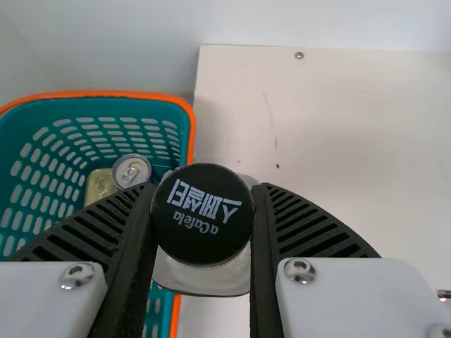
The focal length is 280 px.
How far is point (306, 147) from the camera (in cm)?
40.0
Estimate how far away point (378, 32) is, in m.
0.435
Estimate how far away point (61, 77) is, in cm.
54.9
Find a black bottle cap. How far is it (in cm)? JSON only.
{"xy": [202, 204], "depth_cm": 10.3}
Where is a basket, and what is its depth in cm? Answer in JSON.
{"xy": [60, 135], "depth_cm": 43.8}
